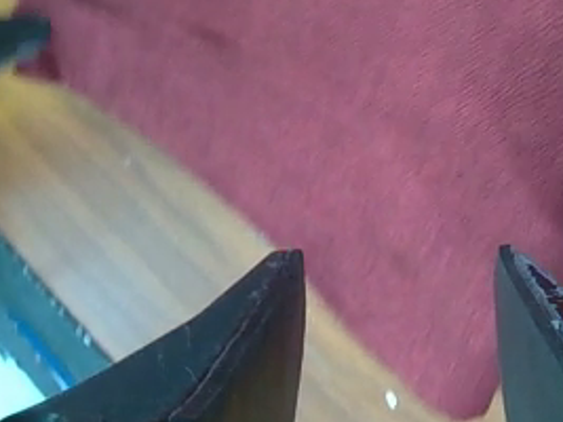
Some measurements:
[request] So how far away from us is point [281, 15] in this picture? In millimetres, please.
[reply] It's roughly 237 mm from the lens.
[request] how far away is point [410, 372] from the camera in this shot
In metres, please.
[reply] Point [410, 372] sits about 0.241 m away.
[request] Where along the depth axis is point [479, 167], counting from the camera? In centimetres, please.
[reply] Maybe 19.8 cm.
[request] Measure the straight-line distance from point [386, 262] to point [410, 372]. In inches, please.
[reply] Around 1.3 in.
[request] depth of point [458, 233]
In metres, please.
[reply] Depth: 0.210 m.
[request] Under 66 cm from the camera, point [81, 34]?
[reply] Yep.
